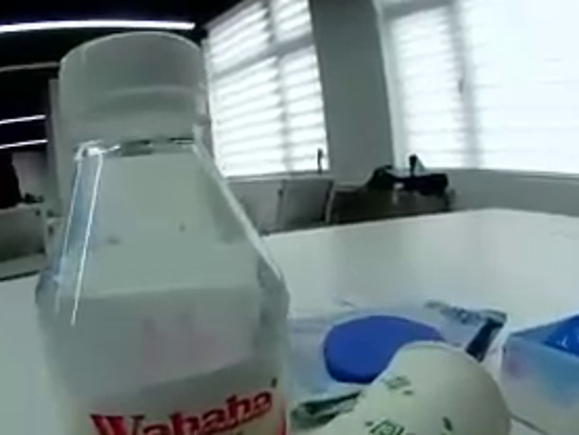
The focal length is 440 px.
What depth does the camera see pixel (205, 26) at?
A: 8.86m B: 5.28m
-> B
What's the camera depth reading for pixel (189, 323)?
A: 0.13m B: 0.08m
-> B
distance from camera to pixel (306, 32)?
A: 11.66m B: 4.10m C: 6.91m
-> B
